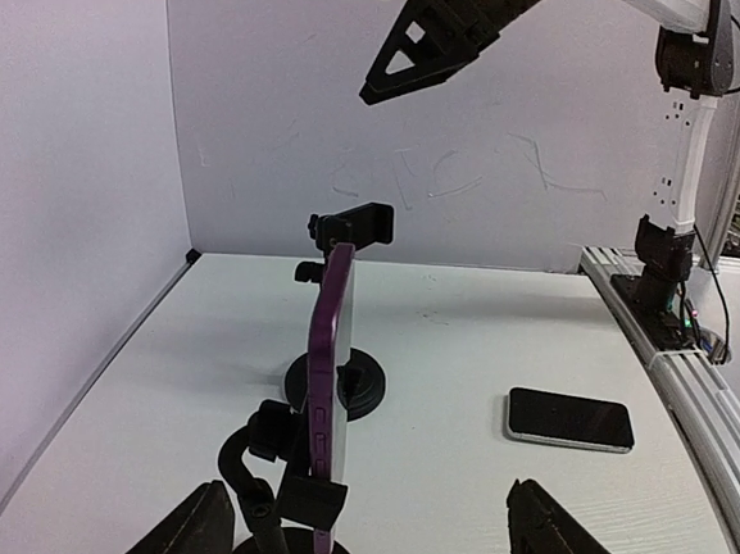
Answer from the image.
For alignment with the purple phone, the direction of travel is left.
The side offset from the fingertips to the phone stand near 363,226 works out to 0.4 centimeters left.
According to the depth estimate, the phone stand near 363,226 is 35.9 centimeters from the camera.
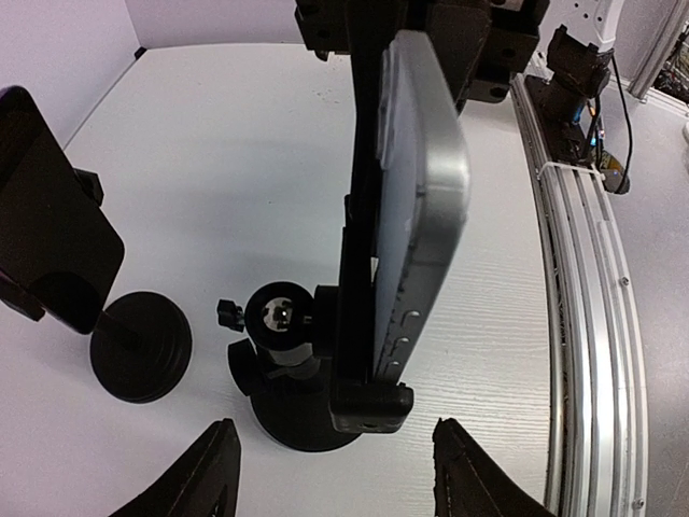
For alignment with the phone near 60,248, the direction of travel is left.
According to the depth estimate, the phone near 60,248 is 16.1 centimeters from the camera.
